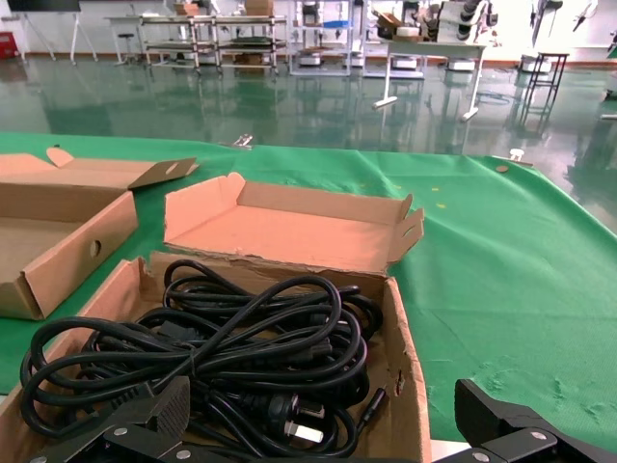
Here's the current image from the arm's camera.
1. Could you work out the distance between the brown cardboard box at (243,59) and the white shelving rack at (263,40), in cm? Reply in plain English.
Best guess: 46.7 cm.
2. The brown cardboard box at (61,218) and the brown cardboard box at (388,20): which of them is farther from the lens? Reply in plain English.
The brown cardboard box at (388,20) is farther.
